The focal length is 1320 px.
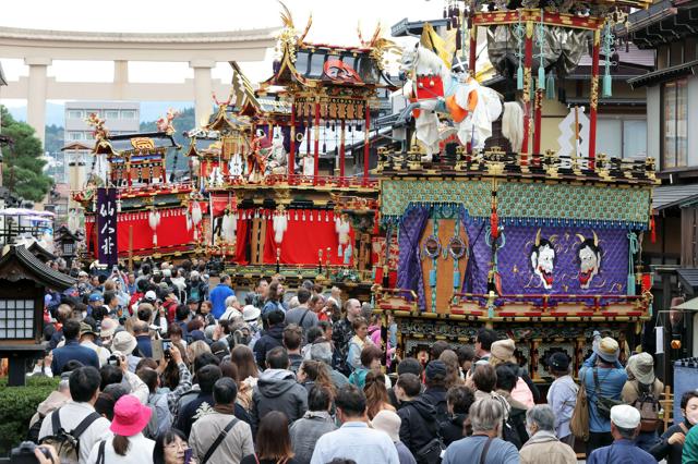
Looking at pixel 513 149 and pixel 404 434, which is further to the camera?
pixel 513 149

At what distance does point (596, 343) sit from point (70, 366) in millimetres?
6661

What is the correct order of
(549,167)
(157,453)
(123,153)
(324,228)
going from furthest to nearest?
(123,153), (324,228), (549,167), (157,453)

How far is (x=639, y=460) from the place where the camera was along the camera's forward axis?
984 cm

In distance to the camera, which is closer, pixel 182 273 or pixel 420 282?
pixel 420 282

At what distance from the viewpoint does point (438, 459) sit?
35.9 feet

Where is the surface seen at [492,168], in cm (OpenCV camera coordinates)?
(238, -106, 2181)

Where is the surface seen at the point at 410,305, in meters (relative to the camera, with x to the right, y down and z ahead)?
(1.08, 1.29, 23.08)

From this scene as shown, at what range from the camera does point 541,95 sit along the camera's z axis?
24.5m

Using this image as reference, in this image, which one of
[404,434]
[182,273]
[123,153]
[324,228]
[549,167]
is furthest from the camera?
[123,153]

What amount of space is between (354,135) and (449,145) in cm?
3246

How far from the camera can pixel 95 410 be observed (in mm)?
10523

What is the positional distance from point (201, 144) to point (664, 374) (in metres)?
55.4

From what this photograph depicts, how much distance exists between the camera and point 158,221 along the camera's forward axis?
183 feet

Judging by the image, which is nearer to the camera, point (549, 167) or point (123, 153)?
point (549, 167)

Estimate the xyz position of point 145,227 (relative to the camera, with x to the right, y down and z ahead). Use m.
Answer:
(-8.60, -0.21, 55.62)

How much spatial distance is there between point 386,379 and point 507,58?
14.2 meters

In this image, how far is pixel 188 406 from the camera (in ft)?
36.7

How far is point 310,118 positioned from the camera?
44.8 meters

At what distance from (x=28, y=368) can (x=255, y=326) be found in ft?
13.4

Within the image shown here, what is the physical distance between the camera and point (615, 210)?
904 inches

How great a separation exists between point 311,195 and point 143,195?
48.6ft

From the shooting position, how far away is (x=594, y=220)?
898 inches
